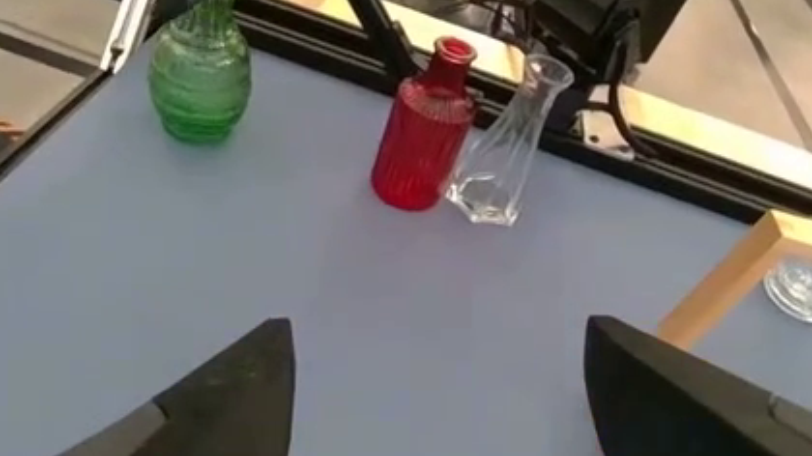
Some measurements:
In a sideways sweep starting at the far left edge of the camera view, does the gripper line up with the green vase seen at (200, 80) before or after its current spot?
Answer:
before
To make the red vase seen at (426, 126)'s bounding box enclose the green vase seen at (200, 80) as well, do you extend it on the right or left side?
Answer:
left
